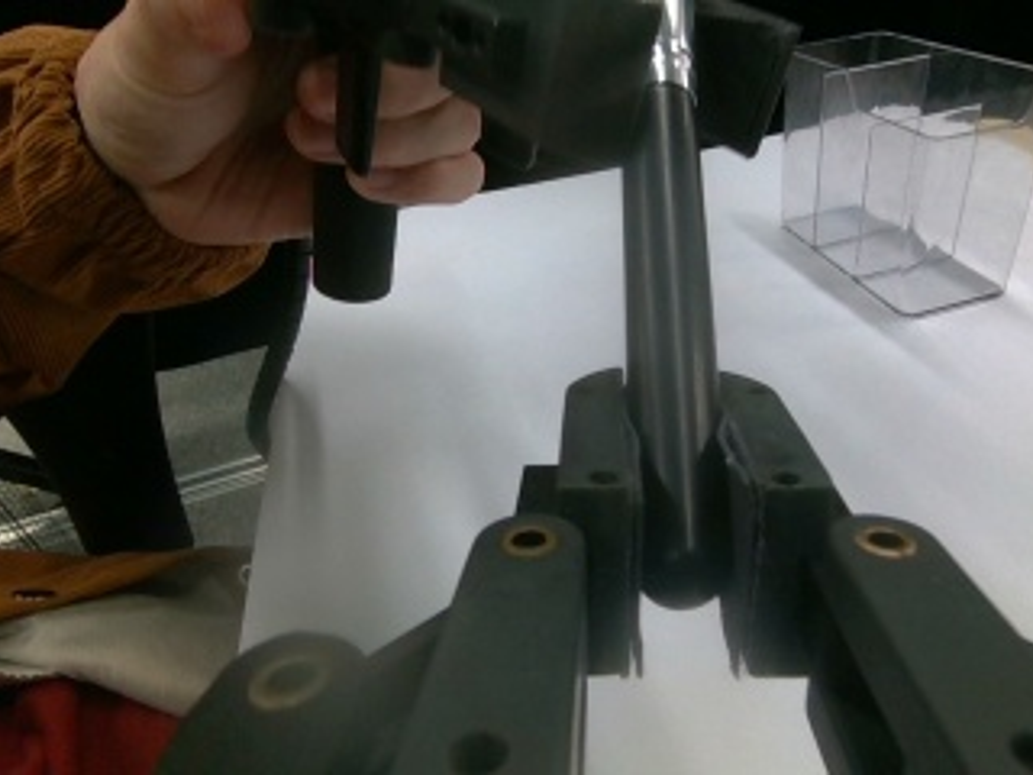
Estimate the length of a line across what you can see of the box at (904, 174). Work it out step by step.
Actual span ~ 12.8 cm
Opposite edges: (784, 147), (1026, 203)
Apparent span = sqrt((1026 - 784)**2 + (203 - 147)**2) = 248 px
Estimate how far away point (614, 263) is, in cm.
40.8
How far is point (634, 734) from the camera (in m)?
0.185
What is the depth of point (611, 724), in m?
0.188
